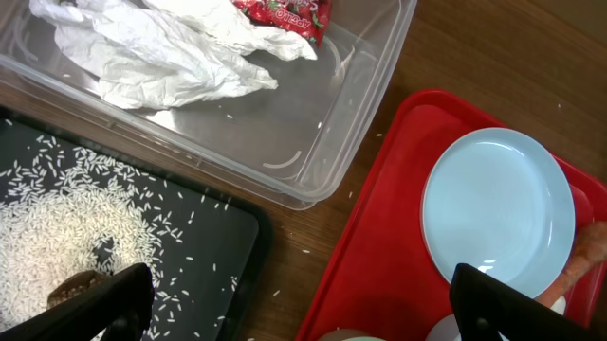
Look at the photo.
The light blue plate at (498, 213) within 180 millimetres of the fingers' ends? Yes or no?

No

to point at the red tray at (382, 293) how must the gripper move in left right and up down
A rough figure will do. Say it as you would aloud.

Right: seventy-nine millimetres, down: one hundred seventy-five millimetres

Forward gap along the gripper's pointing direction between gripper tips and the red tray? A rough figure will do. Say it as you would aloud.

One hundred fifty-three millimetres

